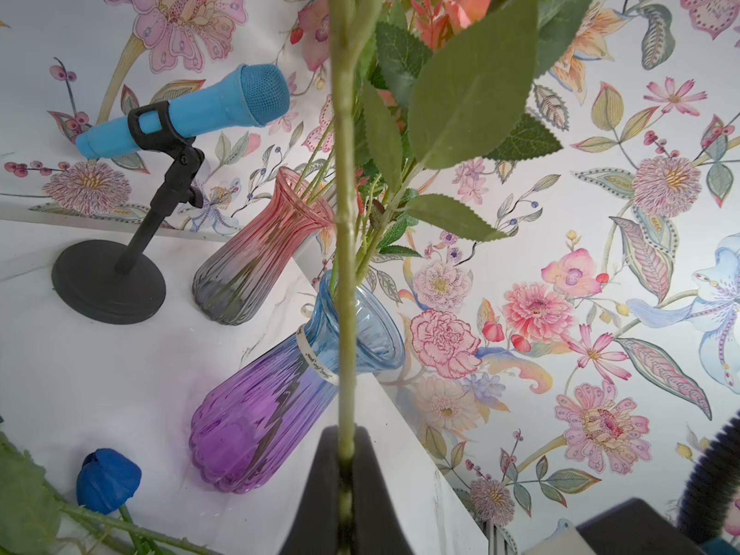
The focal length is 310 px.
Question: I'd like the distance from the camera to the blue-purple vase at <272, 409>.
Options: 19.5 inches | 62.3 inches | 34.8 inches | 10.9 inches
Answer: 10.9 inches

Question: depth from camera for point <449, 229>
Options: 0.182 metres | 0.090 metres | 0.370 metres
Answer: 0.182 metres

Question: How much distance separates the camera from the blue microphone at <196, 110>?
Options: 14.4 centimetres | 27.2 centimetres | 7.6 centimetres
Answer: 27.2 centimetres

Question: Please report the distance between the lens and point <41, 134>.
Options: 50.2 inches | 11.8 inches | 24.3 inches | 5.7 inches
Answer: 11.8 inches

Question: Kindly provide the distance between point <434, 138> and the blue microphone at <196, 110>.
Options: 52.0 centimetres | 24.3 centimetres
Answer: 24.3 centimetres

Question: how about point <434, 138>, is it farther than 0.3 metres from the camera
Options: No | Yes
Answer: No

